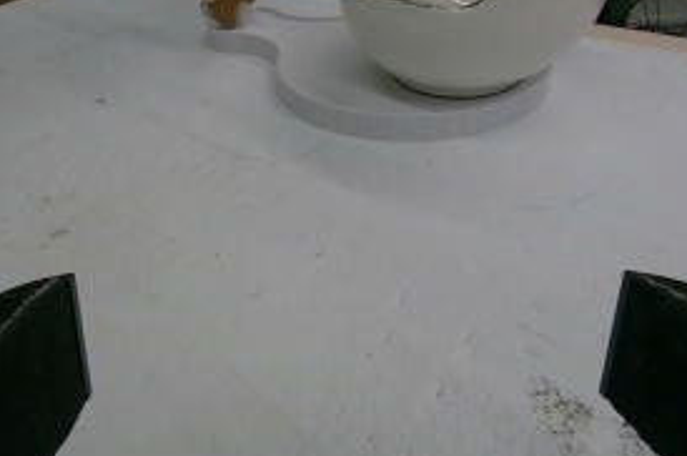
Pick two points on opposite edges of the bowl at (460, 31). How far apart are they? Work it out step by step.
Actual size ~ 11.2 cm
Edges: (352, 35), (582, 35)
Size in pixels = 582 - 352 = 230 px
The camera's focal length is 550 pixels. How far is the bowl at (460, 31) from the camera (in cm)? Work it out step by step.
Depth = focal length * actual size / size in pixels = 550 * 11.2 / 230 = 26.8 cm
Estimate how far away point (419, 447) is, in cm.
16.4
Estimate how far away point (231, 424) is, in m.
0.176
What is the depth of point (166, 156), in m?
0.303
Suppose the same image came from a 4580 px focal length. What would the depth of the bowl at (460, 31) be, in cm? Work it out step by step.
Depth = focal length * actual size / size in pixels = 4580 * 11.2 / 230 = 223.0 cm
